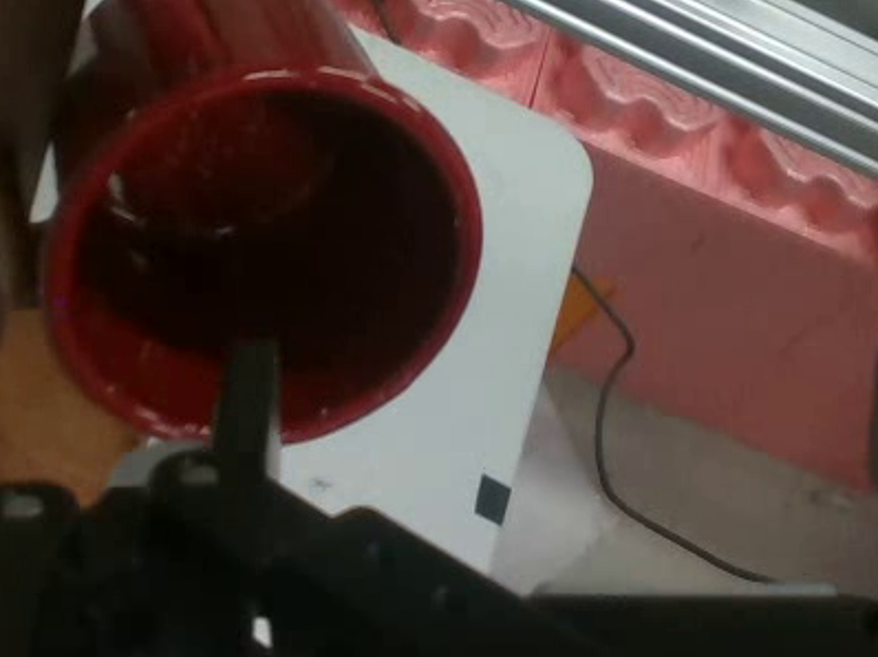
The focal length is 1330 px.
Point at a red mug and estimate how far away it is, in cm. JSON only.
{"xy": [259, 190], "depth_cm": 36.2}
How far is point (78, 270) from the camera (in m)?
0.320
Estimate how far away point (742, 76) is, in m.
0.841
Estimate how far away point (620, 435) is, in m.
1.290
